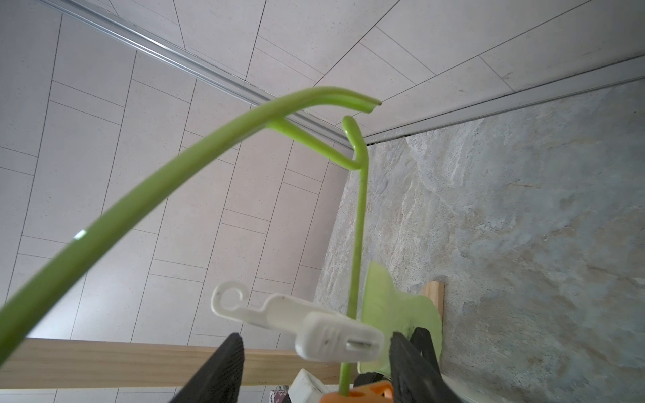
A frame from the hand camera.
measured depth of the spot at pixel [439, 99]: 39 cm
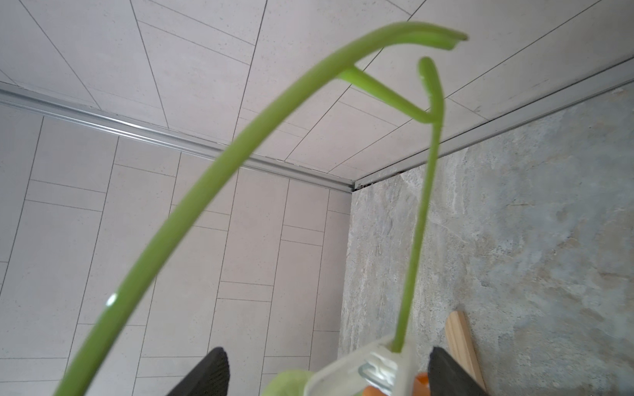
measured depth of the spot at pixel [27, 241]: 51 cm
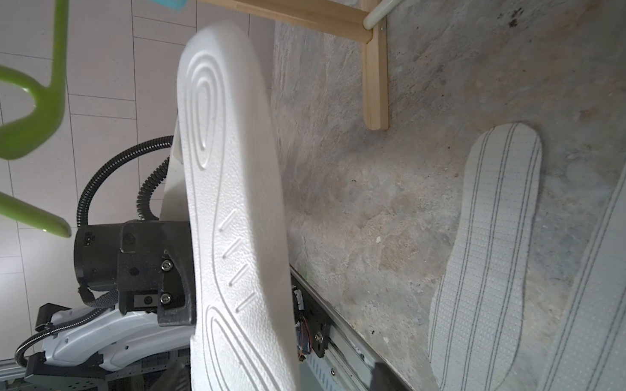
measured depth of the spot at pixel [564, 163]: 21 cm
